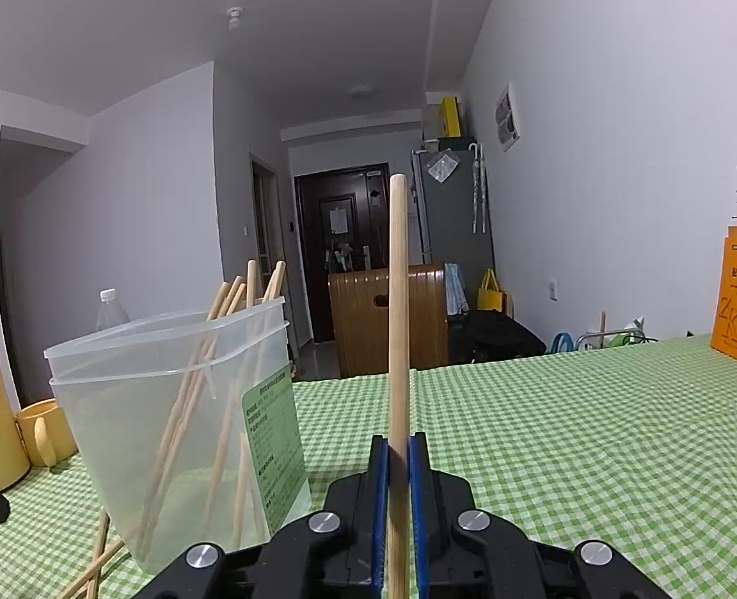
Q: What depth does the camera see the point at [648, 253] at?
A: ~97.1 cm
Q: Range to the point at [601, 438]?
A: ~33.1 cm
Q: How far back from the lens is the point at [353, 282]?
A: ~135.8 cm
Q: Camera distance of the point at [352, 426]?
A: ~47.1 cm
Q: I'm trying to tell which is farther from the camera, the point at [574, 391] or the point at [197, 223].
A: the point at [197, 223]
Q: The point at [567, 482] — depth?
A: ~27.6 cm
